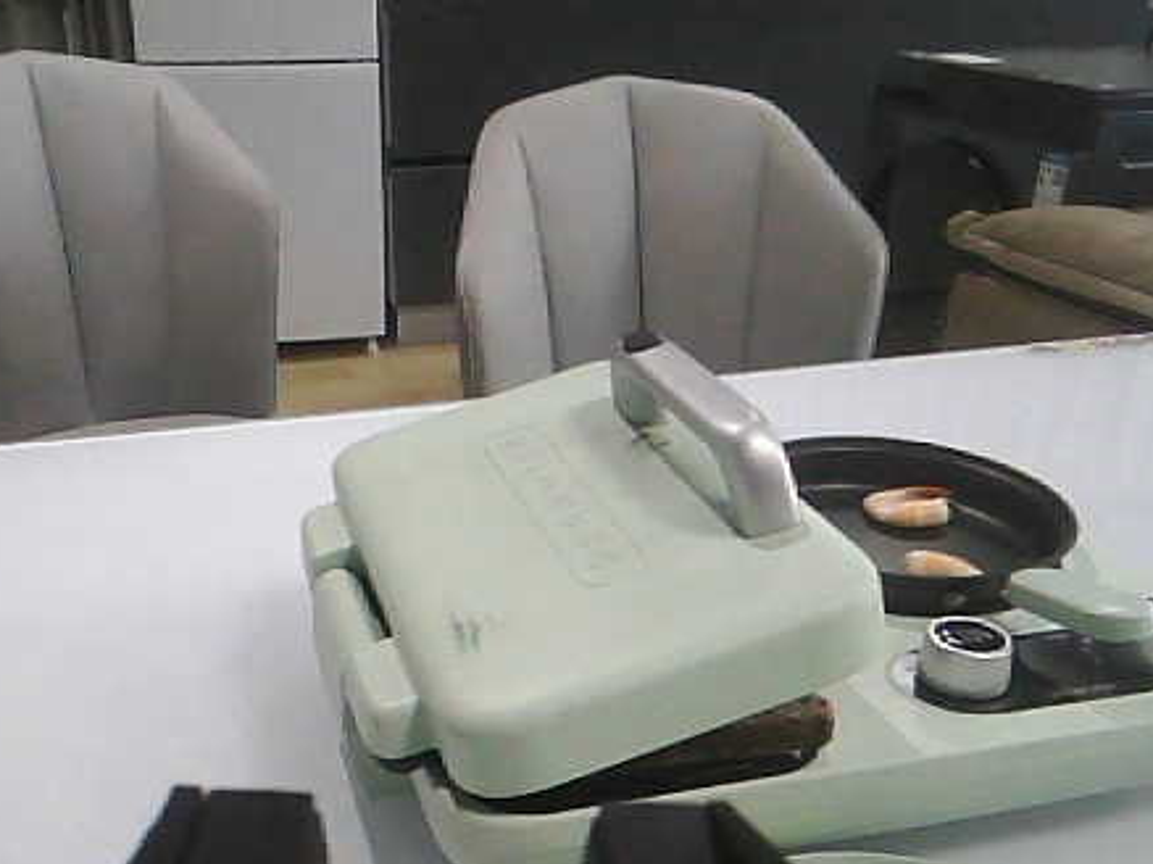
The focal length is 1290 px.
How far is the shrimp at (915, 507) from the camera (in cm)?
63.0
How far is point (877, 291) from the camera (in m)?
1.394
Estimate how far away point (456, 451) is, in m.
0.590
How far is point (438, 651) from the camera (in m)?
0.463
